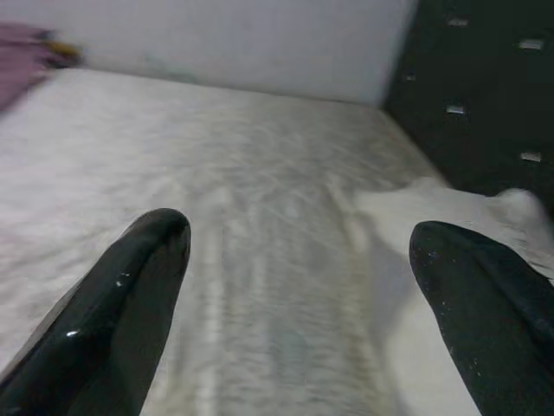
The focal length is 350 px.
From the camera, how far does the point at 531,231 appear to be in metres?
0.509

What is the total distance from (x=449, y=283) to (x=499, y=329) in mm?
18

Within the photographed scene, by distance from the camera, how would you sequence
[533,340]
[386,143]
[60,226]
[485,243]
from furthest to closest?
[386,143]
[60,226]
[485,243]
[533,340]

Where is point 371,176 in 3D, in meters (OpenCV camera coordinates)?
(0.229, -0.079, 0.901)

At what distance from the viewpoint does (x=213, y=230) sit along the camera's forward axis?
0.635 meters

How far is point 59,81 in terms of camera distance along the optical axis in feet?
3.352

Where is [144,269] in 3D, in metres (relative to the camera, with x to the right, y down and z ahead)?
(-0.027, 0.012, 0.070)

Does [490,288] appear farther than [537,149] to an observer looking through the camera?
No

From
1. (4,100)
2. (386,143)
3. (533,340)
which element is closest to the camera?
(533,340)

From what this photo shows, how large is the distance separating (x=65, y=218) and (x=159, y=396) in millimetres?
358

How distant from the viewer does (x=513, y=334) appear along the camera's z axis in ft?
0.203

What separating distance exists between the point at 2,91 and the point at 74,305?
1.099 metres

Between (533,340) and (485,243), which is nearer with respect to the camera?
(533,340)

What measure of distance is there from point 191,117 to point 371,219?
2.095 feet

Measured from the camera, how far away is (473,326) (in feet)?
0.242

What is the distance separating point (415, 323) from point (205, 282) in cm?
30.3

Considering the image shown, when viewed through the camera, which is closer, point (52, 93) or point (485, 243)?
point (485, 243)

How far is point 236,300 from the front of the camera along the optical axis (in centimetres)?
52.4

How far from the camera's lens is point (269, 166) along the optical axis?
85.3cm

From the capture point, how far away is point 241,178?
79.0 cm

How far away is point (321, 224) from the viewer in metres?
0.708

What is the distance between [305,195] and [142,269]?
717mm

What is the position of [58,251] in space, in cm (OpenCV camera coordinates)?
(-34.1, 6.8, 53.7)
